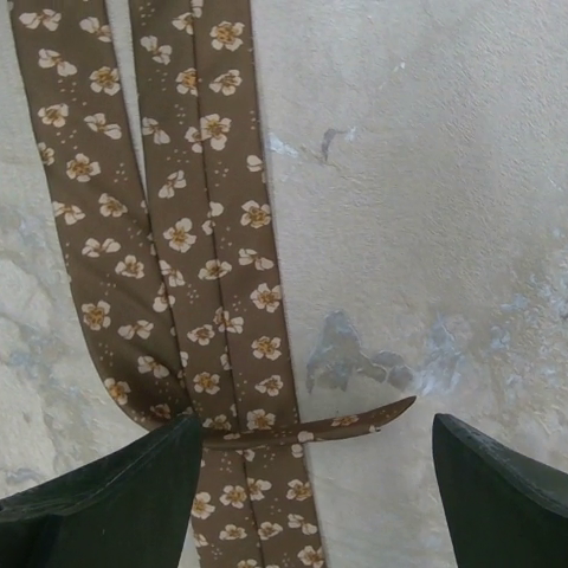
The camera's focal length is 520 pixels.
left or right the fabric at pixel (169, 249) ... Left
fingertips to the fabric at pixel (169, 249) along approach axis ... 7 cm
